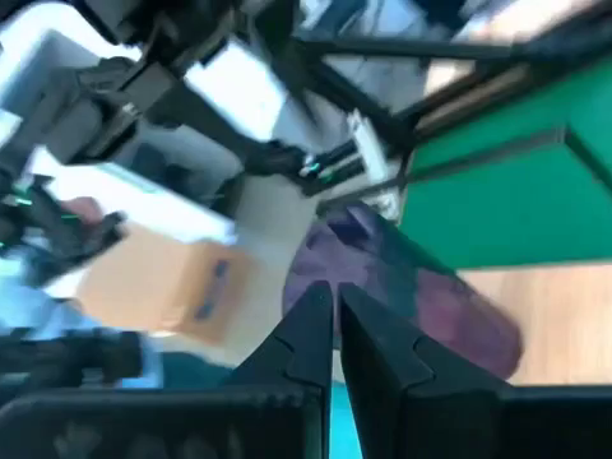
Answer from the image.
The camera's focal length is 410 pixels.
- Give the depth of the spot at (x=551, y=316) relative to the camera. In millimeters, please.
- It's about 286 mm away.
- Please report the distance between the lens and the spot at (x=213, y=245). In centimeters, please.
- Looks like 315.2 cm.
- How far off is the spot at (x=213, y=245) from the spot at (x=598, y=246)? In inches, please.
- I get 117.2 in.
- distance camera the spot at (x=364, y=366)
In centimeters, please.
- That's 8.0 cm.
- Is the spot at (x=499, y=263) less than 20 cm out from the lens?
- no
